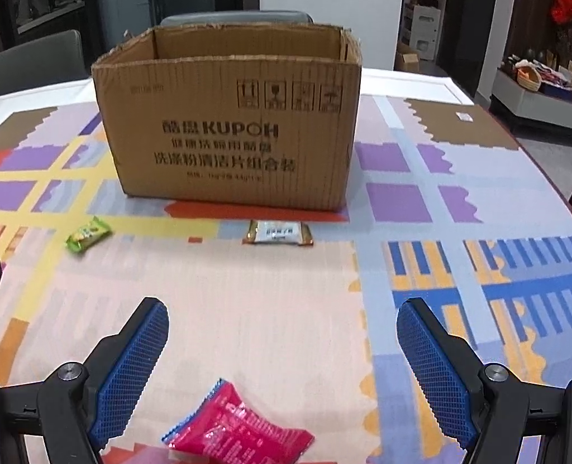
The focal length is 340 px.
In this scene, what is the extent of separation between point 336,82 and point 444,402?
0.742 feet

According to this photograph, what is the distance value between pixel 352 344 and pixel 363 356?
0.013 meters

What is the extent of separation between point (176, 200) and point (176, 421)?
22.5 cm

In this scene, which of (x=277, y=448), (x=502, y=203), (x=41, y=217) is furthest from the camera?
(x=502, y=203)

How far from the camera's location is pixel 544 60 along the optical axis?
1.765 meters

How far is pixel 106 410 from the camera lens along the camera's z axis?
0.066m

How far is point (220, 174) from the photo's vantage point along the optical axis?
1.031ft

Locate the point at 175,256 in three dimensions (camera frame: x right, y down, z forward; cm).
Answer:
(-9.8, 2.3, 29.6)

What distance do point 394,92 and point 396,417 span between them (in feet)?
1.823

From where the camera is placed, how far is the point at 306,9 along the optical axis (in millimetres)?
1196

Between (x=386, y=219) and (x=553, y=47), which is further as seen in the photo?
(x=553, y=47)

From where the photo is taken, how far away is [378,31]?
49.24 inches

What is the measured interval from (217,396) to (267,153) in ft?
0.651

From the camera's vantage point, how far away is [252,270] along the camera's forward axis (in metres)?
0.289

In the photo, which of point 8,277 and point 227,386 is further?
point 8,277

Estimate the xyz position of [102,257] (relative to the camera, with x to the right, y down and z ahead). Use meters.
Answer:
(-0.172, 0.027, 0.292)

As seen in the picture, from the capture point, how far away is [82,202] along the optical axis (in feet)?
1.135

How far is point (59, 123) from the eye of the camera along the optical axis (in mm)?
498

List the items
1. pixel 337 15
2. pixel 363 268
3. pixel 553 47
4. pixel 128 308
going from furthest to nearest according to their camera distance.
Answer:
1. pixel 553 47
2. pixel 337 15
3. pixel 363 268
4. pixel 128 308

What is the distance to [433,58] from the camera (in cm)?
312.7

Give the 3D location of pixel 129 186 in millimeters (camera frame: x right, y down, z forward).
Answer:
(-166, -46, 337)

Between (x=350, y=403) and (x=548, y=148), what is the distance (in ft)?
8.737
